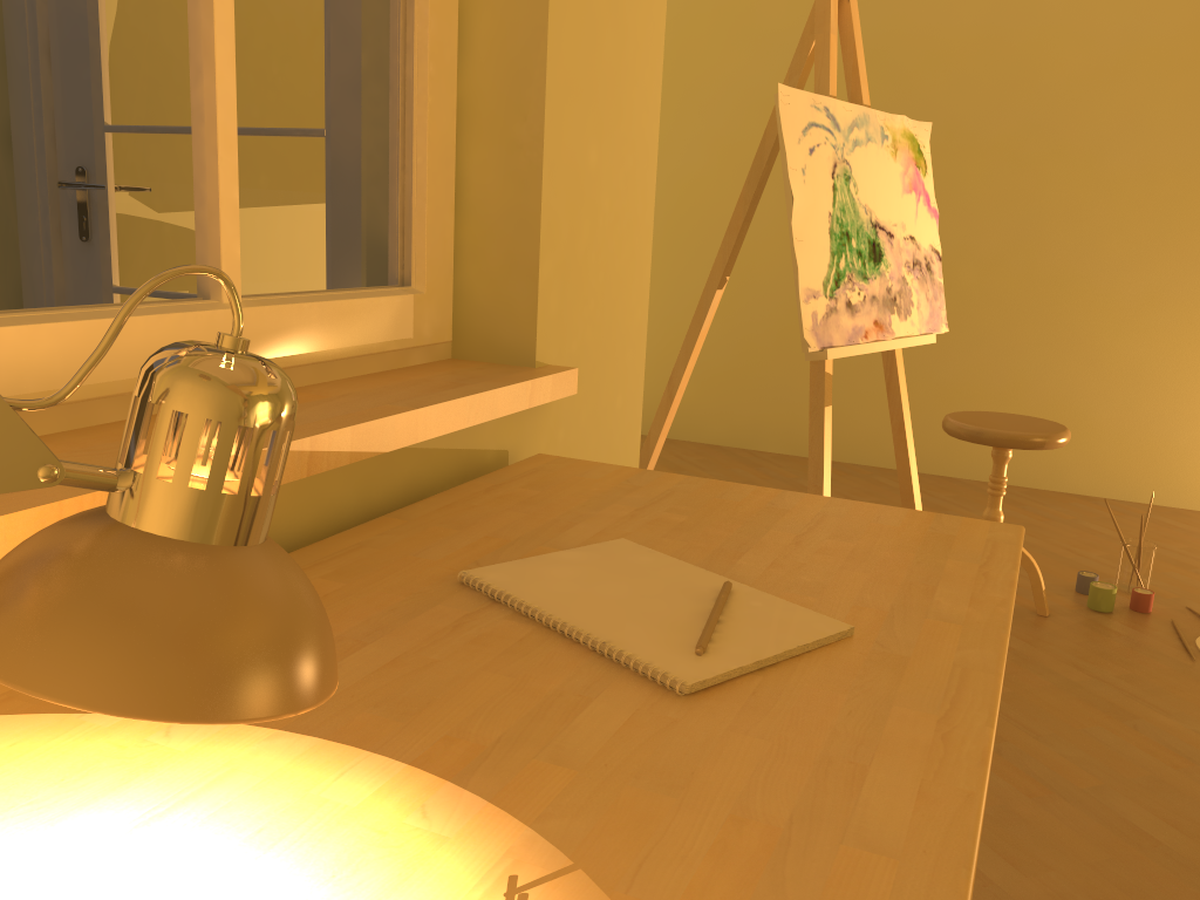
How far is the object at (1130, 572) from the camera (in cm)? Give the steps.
Edges: (1129, 542), (1129, 591)
Actual size ≈ 15.6 cm
Size in pixels = 591 - 542 = 49 px
Focal length ≈ 1040 px
Distance = focal length · actual size / size in pixels = 1040 · 15.6 / 49 = 331.1 cm
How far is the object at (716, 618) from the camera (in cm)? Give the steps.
Edges: (729, 581), (697, 655)
Actual size ≈ 7.0 cm
Size in pixels = √((729 - 697)² + (655 - 581)²) = 81 px
Distance = focal length · actual size / size in pixels = 1040 · 7.0 / 81 = 89.9 cm
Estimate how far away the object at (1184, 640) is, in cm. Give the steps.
Edges: (1171, 620), (1195, 659)
Actual size ≈ 12.6 cm
Size in pixels = √((1195 - 1171)² + (659 - 620)²) = 46 px
Distance = focal length · actual size / size in pixels = 1040 · 12.6 / 46 = 284.9 cm
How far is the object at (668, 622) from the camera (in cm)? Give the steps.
Edges: (459, 575), (852, 631)
Actual size ≈ 36.1 cm
Size in pixels = √((852 - 459)² + (631 - 575)²) = 397 px
Distance = focal length · actual size / size in pixels = 1040 · 36.1 / 397 = 94.6 cm
